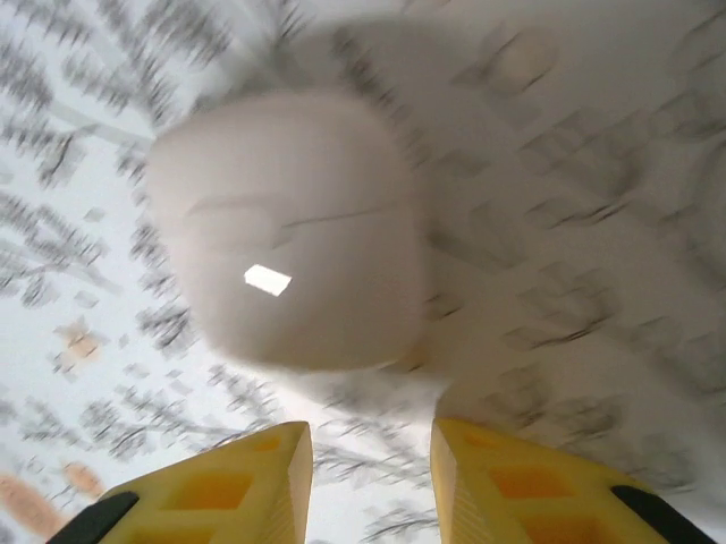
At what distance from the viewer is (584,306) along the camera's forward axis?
72 millimetres

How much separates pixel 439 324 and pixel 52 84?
0.094 meters

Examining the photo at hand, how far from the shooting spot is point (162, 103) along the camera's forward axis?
8.4cm

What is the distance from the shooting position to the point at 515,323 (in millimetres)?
78

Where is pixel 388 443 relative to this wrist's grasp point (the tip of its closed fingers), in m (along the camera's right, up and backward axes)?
(0.004, -0.003, -0.007)

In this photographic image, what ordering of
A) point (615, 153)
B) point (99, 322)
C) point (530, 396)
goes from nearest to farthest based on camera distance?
point (615, 153) → point (530, 396) → point (99, 322)

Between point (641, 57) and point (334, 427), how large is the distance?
0.299ft

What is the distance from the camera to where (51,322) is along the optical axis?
12.7 centimetres

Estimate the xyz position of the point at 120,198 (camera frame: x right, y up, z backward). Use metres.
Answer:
(-0.055, 0.016, -0.098)

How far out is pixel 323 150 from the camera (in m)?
0.065

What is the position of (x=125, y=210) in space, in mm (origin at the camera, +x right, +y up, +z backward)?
(-54, 14, -99)

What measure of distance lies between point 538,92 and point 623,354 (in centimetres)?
4.5

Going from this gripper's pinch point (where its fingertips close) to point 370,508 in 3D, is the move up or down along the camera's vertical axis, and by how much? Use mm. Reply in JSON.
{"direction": "down", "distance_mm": 24}

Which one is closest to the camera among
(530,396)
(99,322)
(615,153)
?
(615,153)

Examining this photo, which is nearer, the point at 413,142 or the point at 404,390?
the point at 413,142

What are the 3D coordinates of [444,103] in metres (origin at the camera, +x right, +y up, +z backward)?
(0.012, 0.026, -0.067)

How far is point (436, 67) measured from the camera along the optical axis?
65 millimetres

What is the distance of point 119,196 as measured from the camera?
3.85 inches

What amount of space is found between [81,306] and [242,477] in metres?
0.079

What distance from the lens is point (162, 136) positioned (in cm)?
8.4

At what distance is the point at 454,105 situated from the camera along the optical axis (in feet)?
0.219

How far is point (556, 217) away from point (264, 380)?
0.074 metres

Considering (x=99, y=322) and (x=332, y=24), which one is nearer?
(x=332, y=24)

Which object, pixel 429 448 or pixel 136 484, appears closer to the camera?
pixel 136 484

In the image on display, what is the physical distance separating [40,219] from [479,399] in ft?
0.373

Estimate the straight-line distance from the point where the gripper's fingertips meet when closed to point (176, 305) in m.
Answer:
0.056

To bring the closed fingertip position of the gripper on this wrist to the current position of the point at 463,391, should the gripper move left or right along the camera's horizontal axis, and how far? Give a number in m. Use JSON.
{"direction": "right", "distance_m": 0.018}
